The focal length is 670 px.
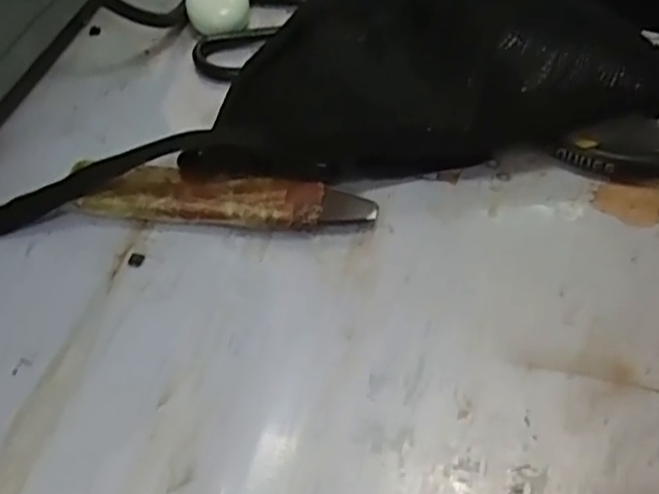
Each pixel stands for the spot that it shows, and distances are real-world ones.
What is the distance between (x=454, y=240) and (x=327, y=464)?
0.493 ft

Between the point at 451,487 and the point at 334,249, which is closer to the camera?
the point at 451,487

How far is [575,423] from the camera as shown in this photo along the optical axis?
0.311 meters

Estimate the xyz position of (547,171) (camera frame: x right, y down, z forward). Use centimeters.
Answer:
(13.4, -4.6, 40.8)

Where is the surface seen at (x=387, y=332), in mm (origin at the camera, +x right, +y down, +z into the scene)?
(30, 45, 348)

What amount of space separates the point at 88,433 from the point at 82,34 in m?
0.330

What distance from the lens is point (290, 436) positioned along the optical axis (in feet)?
1.028

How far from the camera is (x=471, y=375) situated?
329 mm

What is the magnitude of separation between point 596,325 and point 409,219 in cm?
11.9

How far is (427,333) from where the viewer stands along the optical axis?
1.139 ft

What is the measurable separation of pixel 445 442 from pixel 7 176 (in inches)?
12.29

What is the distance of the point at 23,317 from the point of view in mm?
363

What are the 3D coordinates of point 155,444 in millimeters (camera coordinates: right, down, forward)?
(-82, 93, 312)

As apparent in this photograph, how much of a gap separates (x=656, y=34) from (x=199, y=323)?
0.367 meters

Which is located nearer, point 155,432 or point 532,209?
point 155,432

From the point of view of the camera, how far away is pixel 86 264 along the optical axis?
0.383 meters

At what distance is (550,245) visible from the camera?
379 millimetres

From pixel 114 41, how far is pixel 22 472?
1.097 feet

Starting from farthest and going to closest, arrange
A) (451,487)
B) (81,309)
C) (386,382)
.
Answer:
1. (81,309)
2. (386,382)
3. (451,487)

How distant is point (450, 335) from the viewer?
346mm

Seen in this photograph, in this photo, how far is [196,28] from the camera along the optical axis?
517 millimetres

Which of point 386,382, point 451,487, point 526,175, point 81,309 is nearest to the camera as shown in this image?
point 451,487
